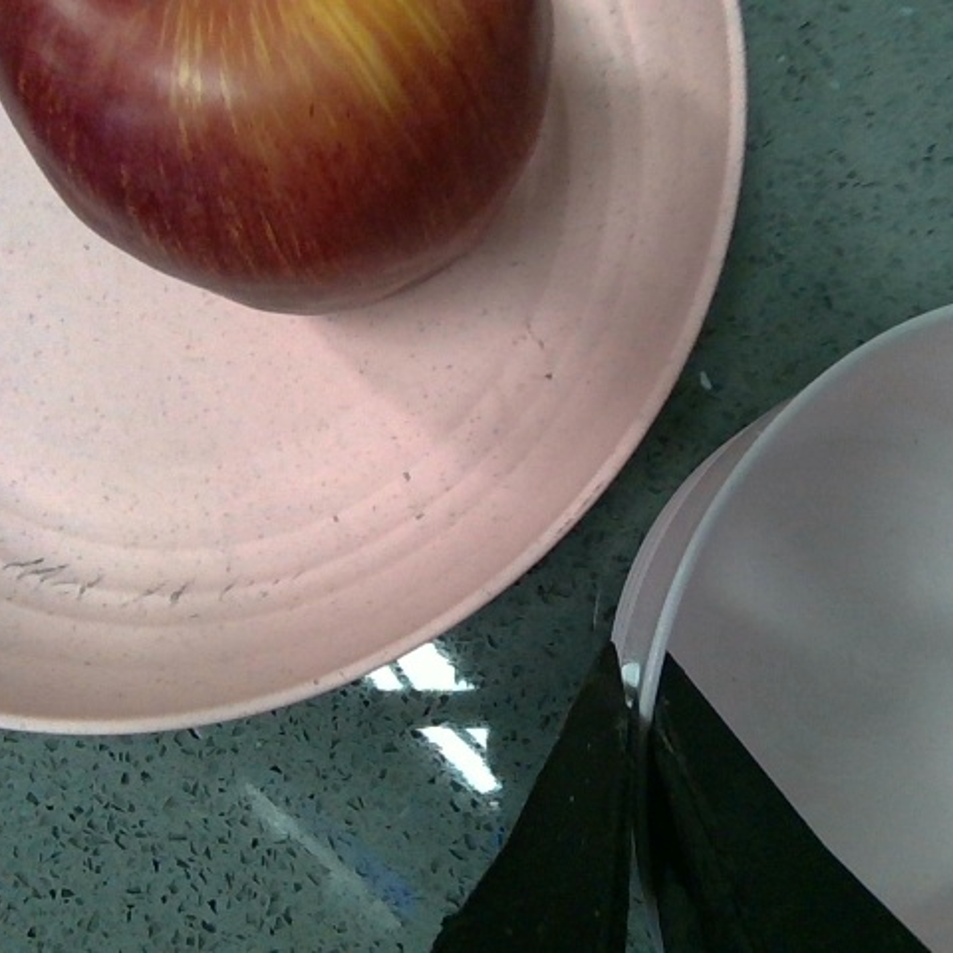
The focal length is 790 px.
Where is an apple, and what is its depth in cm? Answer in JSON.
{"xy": [294, 157], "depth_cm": 9.2}
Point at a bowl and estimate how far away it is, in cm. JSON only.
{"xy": [912, 584], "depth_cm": 15.1}
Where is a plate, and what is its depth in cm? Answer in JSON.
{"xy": [197, 507], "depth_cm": 15.8}
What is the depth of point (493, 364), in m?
0.158
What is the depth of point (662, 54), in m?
0.153
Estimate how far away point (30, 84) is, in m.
0.093
